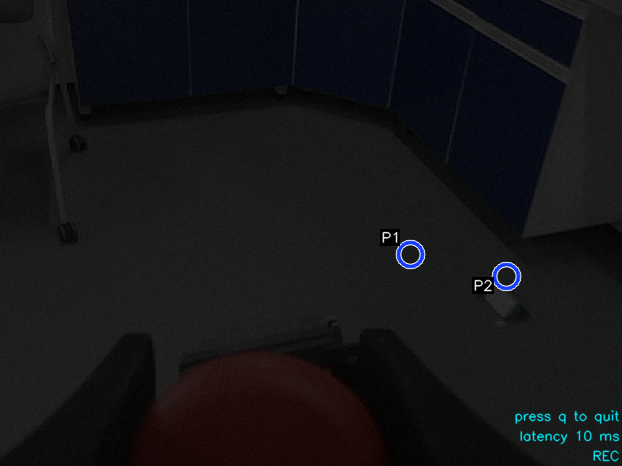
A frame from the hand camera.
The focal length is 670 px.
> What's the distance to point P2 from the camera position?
around 1.82 metres
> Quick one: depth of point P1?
around 1.86 metres
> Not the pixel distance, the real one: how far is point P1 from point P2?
around 0.25 metres
